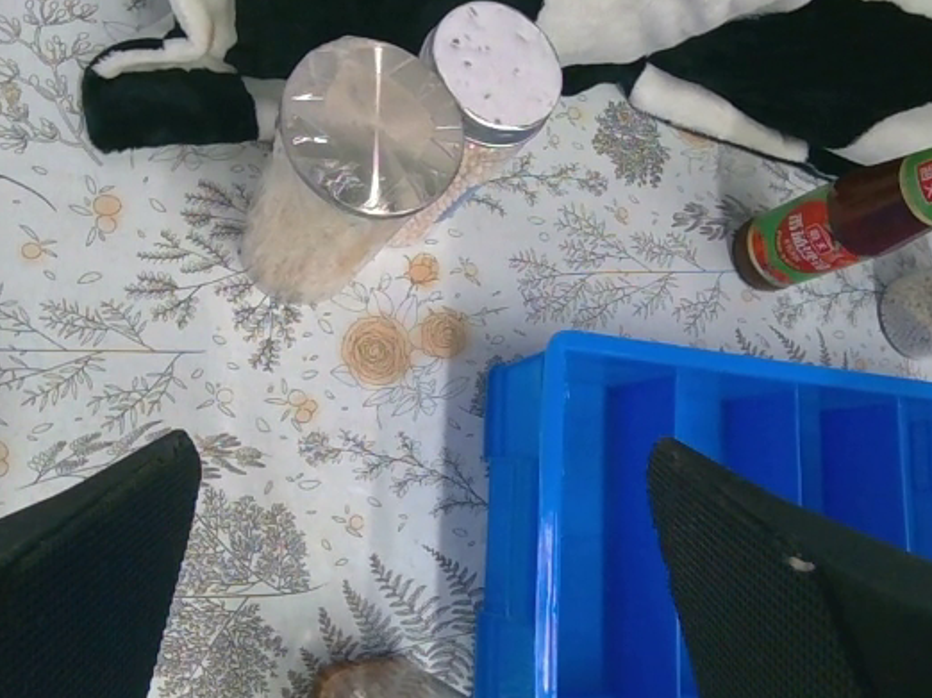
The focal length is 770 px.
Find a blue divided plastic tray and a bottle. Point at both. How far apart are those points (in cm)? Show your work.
Blue divided plastic tray: pixel (607, 666), depth ~ 43.1 cm
Bottle: pixel (902, 197), depth ~ 40.7 cm
Offset in the image plane ~ 30.2 cm
Depth offset = 43.1 - 40.7 = 2.4 cm
Straight-line distance = sqrt(offset in the image plane**2 + depth offset**2) = sqrt(30.2**2 + 2.4**2) = 30.3 cm
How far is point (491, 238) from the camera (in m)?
0.46
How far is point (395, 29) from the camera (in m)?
0.37
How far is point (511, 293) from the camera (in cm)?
45.8
